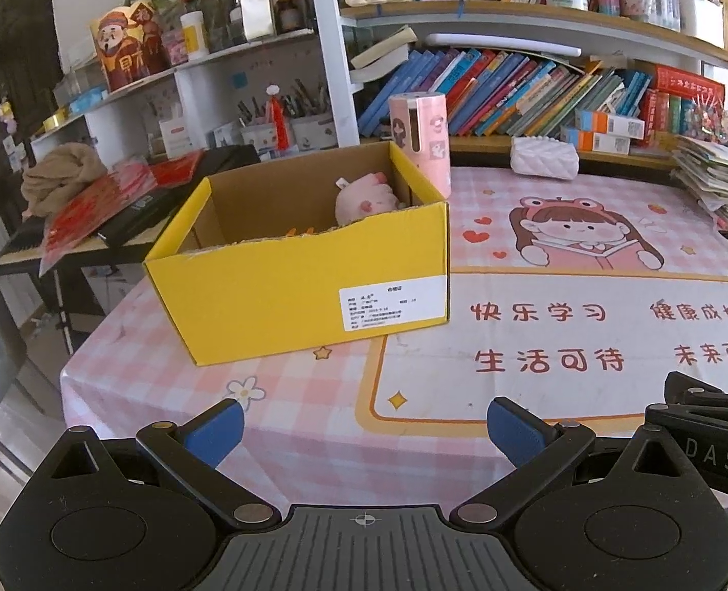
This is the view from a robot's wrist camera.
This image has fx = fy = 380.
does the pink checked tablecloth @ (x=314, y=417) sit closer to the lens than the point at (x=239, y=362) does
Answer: Yep
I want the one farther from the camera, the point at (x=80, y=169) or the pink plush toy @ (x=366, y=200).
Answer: The point at (x=80, y=169)
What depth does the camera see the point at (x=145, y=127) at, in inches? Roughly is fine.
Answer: 42 inches
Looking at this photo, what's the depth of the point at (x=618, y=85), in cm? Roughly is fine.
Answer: 57 centimeters
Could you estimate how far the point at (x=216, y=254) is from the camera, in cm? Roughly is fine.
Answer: 27 centimeters
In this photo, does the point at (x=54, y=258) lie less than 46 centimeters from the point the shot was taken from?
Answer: Nope
